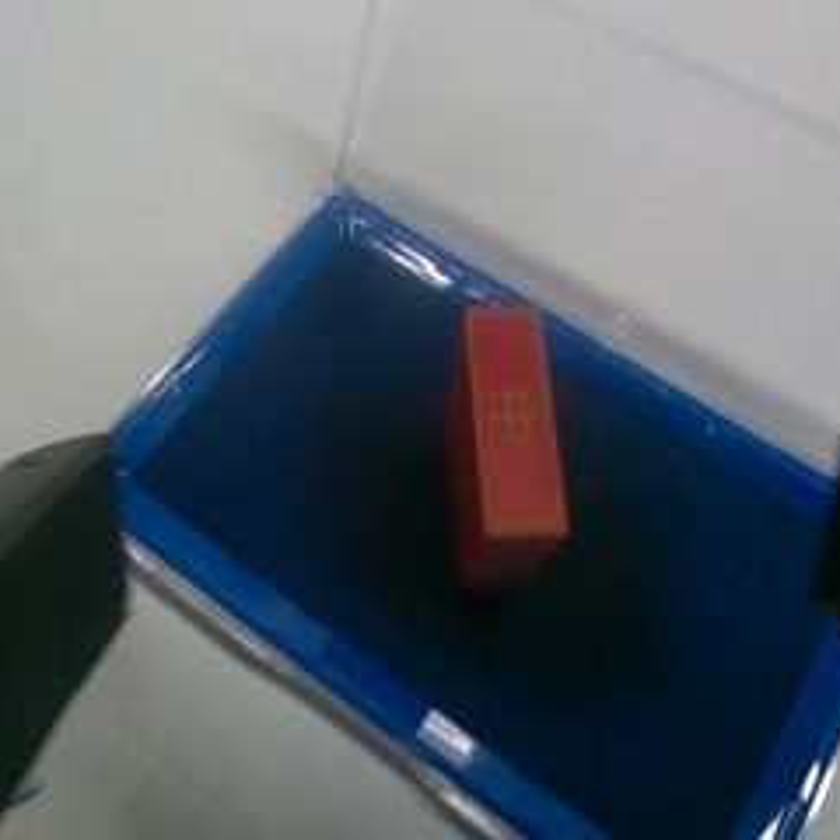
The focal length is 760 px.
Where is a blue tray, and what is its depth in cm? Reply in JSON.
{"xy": [628, 698], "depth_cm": 12.5}
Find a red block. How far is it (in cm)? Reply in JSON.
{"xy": [502, 418], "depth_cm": 9.8}
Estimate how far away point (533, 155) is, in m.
0.188
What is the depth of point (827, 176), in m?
0.188
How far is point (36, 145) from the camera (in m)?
0.186
